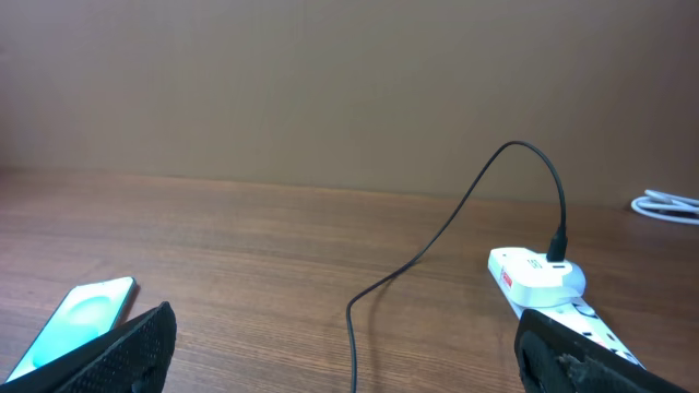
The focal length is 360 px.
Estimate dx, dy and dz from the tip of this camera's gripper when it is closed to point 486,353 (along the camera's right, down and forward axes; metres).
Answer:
(0.126, 0.106, 0.220)

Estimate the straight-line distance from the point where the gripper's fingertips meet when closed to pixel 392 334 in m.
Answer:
0.26

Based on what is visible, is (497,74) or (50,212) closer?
(497,74)

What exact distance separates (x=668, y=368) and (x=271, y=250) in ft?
1.36

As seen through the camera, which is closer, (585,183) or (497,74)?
(497,74)

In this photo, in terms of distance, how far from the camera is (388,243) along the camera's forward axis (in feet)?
1.57

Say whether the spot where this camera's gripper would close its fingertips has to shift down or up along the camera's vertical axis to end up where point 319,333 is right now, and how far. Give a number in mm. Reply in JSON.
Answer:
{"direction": "down", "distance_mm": 97}

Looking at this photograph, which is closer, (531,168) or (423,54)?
(423,54)

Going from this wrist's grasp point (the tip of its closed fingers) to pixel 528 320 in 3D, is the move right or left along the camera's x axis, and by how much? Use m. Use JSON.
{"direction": "right", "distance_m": 0.047}

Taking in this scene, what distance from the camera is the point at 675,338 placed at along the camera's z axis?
1.051 feet

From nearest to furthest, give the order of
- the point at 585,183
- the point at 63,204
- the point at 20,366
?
the point at 20,366 → the point at 585,183 → the point at 63,204

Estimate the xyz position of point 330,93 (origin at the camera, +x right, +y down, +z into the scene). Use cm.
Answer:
(-2.6, -17.0, 58.8)

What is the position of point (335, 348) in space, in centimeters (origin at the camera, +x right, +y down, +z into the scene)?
(-0.9, 13.9, 32.1)

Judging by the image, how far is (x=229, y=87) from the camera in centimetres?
62.5

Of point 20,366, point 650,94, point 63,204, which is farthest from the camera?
point 63,204

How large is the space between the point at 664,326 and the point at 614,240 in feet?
0.56

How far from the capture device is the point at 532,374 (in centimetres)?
8.7

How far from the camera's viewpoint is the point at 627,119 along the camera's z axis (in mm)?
508

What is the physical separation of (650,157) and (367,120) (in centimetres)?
42.9

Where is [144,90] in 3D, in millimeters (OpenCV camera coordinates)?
(-382, -200, 667)

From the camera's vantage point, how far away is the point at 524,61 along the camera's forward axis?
19.92 inches

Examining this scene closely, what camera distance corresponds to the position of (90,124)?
0.73m

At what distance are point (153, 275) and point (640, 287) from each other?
0.56 meters

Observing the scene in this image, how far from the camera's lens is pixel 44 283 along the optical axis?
41.4 centimetres

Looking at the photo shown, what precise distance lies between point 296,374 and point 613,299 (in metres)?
0.33

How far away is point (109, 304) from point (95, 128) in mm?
520

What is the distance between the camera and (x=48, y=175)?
76.0 cm
